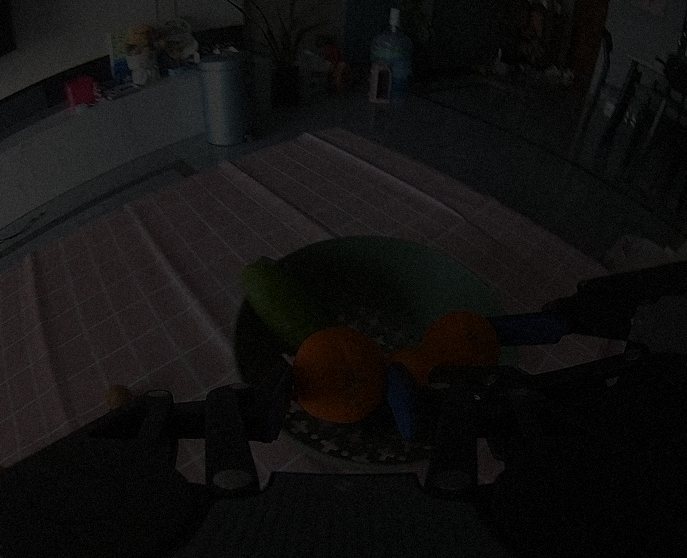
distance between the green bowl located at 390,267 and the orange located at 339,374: 0.20m.
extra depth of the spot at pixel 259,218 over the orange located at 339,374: 0.32m.
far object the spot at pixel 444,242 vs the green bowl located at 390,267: The spot at pixel 444,242.
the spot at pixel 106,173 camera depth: 1.36m.
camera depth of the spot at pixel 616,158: 2.02m.
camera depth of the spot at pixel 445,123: 1.88m.
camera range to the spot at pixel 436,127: 1.83m.
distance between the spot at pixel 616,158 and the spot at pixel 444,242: 2.52m.
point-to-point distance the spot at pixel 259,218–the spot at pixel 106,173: 1.36m.
